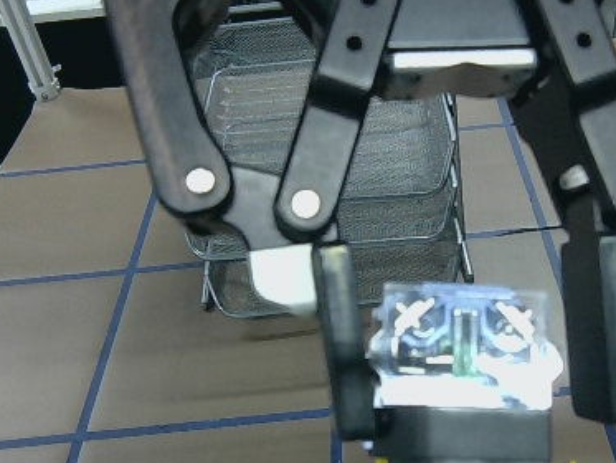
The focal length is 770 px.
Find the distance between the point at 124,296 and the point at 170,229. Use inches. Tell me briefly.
My estimate is 4.8 in.
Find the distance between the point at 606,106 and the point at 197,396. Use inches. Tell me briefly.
My estimate is 25.2 in.
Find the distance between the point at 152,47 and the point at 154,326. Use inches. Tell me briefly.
My estimate is 27.7 in.
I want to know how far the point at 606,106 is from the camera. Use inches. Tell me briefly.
Looks like 5.8 in.
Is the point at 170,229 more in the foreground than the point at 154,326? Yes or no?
No.
